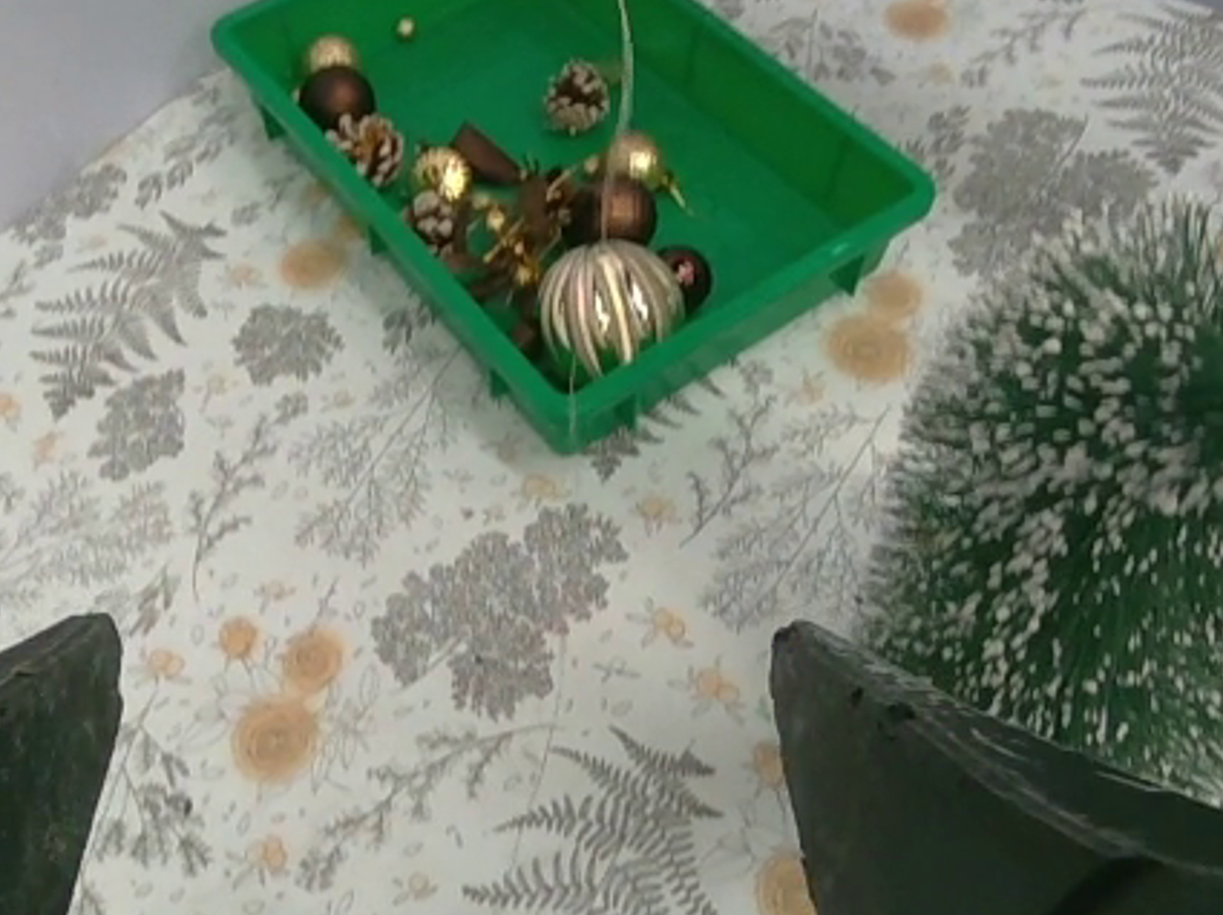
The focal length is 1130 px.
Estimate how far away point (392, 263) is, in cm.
65.6
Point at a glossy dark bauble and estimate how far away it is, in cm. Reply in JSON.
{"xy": [338, 93], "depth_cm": 67.5}
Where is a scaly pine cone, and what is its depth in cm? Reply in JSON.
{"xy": [576, 93], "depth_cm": 67.0}
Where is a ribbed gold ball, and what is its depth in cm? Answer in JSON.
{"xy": [608, 306], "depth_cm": 53.7}
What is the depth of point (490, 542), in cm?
55.6
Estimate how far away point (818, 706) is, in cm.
13.0
